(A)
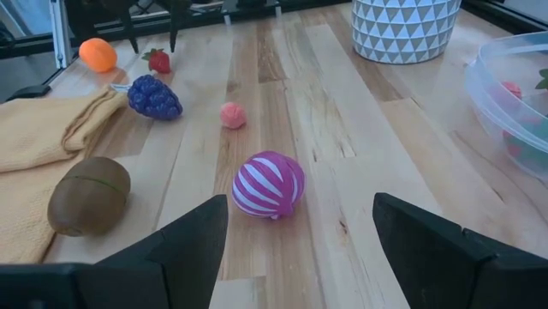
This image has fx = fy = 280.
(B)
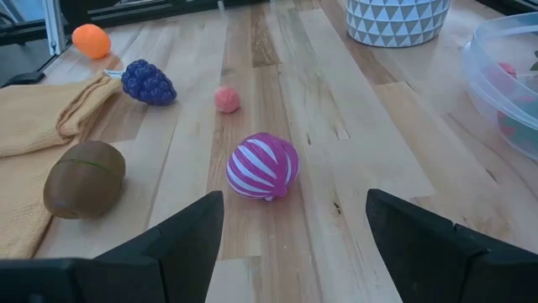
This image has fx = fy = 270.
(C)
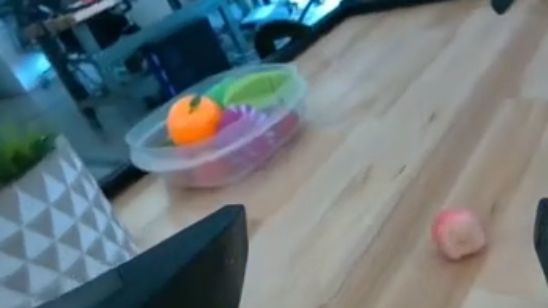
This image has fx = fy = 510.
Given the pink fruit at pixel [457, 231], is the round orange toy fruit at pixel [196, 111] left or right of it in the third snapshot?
left
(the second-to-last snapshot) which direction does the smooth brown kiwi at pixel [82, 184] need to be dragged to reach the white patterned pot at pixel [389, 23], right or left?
right
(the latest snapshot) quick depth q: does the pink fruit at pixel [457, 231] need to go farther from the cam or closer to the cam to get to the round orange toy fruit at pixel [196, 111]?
farther
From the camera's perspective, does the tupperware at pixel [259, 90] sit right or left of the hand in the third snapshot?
left
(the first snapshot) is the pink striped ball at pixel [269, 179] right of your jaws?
no
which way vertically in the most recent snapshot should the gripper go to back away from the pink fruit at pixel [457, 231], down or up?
up
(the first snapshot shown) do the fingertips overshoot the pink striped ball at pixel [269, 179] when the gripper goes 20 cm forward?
yes
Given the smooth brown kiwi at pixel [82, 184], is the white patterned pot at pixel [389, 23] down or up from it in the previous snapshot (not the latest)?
up
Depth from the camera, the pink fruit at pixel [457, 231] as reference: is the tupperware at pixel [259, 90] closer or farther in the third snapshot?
farther
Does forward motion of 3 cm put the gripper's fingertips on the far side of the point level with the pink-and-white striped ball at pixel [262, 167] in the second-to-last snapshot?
no
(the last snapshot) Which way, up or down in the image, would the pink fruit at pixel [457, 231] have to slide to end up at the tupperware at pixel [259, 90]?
up
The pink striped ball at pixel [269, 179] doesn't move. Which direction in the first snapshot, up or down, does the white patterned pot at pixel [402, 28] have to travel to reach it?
down
